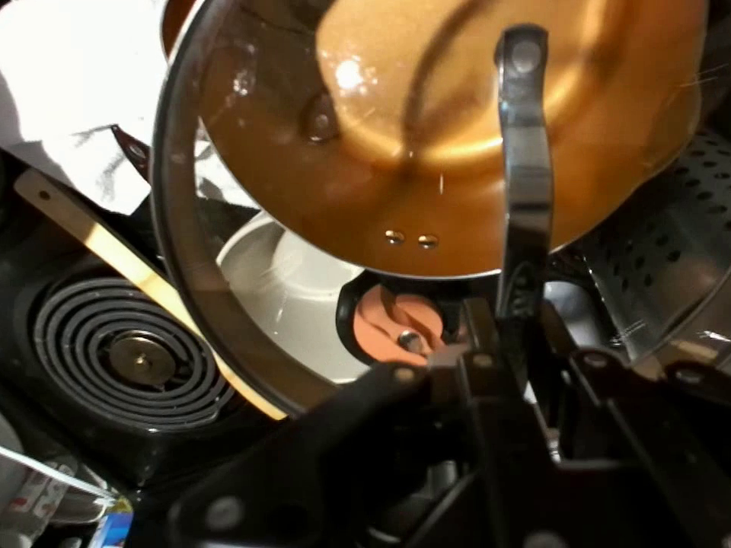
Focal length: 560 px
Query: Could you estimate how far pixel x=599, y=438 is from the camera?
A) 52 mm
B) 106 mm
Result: B
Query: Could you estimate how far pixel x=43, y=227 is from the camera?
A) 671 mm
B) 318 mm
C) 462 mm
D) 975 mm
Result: C
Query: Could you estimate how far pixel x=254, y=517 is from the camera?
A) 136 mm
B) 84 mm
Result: B
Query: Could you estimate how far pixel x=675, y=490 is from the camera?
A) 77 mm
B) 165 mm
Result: A
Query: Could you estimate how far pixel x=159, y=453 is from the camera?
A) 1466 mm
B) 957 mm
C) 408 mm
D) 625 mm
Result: D
